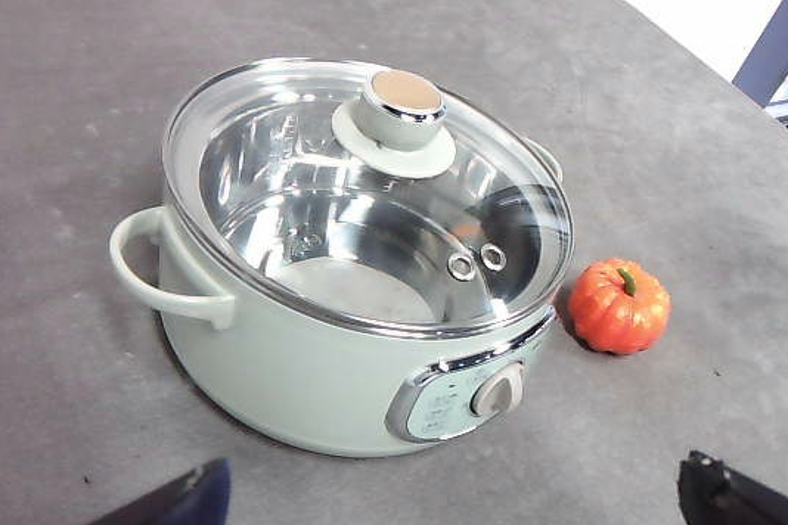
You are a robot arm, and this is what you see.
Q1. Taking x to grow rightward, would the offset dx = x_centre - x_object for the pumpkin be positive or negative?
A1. Negative.

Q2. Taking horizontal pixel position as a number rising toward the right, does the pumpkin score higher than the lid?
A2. Yes.

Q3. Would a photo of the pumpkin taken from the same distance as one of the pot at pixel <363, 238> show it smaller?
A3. Yes.

